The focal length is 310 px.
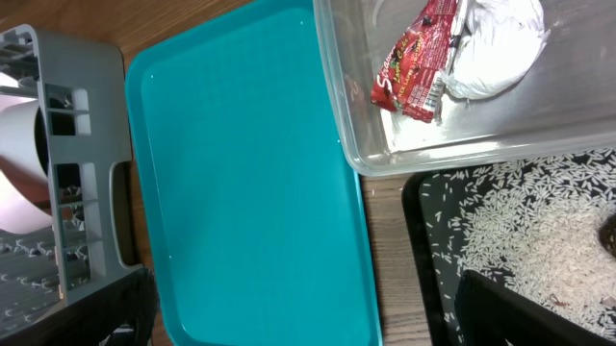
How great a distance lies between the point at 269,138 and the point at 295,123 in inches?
1.45

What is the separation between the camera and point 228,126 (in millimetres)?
380

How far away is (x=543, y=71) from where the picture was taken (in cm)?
24.8

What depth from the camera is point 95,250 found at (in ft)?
1.335

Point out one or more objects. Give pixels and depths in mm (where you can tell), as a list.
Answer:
- white tissue [496,43]: 224 mm
- clear tub [462,144]
- red wrapper [414,62]: 265 mm

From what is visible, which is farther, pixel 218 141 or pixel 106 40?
pixel 106 40

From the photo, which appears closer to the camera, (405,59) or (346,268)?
(405,59)

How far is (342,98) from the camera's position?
218 millimetres

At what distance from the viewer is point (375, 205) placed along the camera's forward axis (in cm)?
31.2

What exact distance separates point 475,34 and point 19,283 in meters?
0.665

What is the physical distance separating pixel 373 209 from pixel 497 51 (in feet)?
0.553

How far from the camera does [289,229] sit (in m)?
0.356

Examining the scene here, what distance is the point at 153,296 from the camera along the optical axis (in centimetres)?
9.5

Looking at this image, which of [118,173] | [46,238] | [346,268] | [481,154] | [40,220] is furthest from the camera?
[46,238]

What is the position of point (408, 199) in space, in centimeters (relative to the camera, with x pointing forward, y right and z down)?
(29.7, 9.8, 2.6)

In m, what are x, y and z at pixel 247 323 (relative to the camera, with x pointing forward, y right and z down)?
(0.389, -0.072, 0.190)

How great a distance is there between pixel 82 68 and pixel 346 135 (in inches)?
15.01

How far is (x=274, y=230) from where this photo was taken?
14.31 inches
